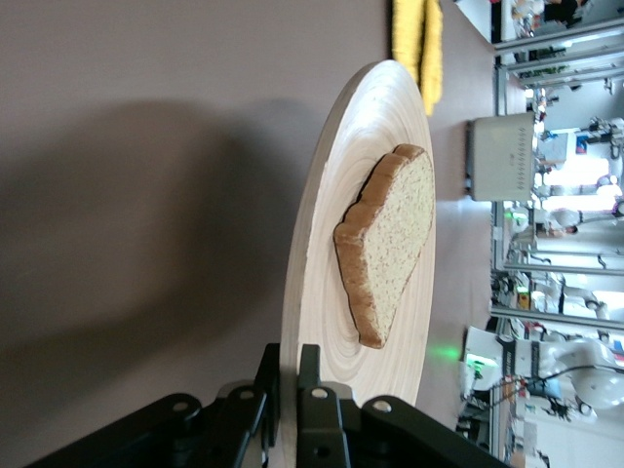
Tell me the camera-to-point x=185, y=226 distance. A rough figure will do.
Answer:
Its depth is about 24 cm.
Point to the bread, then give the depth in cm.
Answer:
x=396, y=234, 27 cm
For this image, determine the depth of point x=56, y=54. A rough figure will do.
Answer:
Maybe 18 cm.
